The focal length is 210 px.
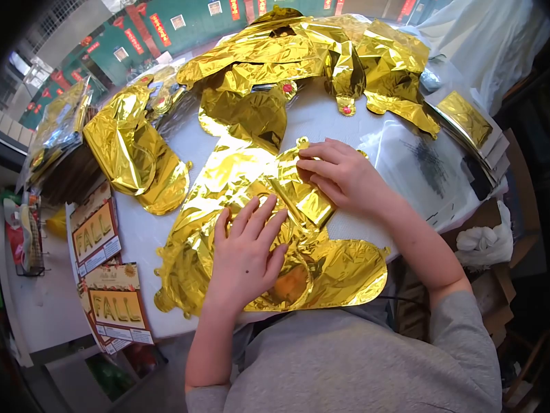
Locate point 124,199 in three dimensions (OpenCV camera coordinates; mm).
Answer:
(-311, -18, 354)

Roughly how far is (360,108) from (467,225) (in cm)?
54.9

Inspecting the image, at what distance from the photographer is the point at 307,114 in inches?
14.61

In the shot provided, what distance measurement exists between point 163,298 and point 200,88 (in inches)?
15.87

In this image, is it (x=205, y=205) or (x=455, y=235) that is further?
(x=455, y=235)

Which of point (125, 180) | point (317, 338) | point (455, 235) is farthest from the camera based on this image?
point (455, 235)

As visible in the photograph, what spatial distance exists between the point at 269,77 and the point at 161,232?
33.1 cm

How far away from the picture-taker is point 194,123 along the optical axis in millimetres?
370

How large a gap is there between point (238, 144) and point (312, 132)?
133 mm

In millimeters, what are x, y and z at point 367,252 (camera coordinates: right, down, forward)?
(150, 73, 315)

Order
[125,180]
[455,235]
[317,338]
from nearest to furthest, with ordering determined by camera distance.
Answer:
[317,338], [125,180], [455,235]

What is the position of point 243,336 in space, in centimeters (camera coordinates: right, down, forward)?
(-8.0, 30.5, 43.2)

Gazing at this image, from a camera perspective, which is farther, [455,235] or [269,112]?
[455,235]

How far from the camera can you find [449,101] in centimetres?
32.9

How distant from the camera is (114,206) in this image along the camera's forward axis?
0.345m

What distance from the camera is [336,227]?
327 millimetres

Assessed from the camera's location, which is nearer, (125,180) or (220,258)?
(220,258)

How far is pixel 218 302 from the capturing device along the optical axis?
251 mm

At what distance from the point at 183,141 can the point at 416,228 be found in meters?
0.435

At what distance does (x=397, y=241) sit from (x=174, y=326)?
41.2 cm

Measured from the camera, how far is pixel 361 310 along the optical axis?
0.408 meters

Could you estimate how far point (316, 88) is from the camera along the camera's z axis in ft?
1.249

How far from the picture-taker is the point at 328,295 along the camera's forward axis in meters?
0.305
